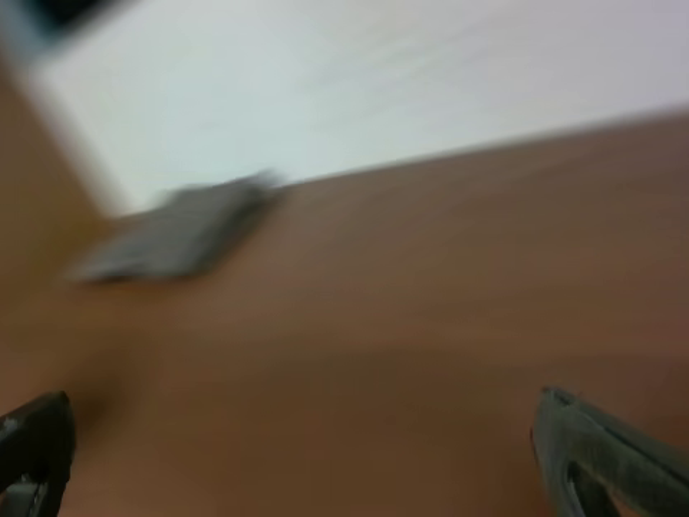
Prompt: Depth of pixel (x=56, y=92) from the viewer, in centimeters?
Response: Approx. 88.9 cm

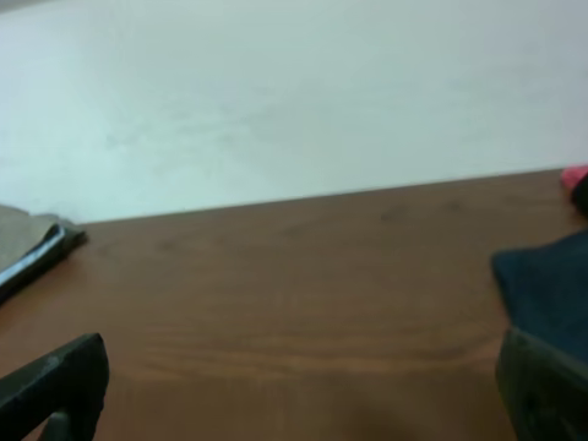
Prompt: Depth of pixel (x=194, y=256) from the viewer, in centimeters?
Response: Approx. 55.8 cm

